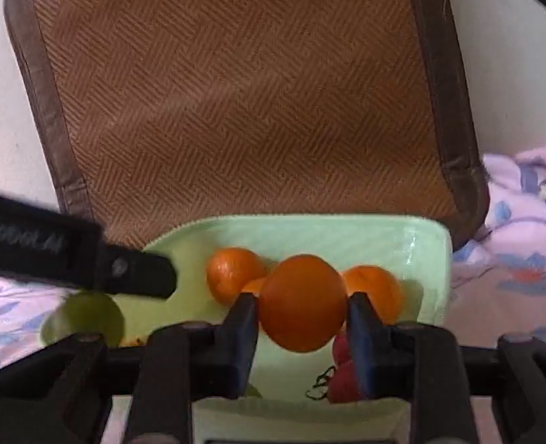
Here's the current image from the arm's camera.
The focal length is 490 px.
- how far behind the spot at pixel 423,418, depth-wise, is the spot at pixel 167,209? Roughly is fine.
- around 369 mm
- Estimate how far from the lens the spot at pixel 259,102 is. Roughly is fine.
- around 395 mm
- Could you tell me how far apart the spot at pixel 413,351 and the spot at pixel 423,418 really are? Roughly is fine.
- around 30 mm
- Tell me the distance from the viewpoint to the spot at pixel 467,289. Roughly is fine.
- around 291 mm
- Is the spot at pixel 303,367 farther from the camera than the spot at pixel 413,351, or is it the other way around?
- the spot at pixel 303,367
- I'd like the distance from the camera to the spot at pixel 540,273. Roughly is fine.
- around 287 mm
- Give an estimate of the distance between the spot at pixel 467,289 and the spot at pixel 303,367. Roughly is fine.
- around 118 mm
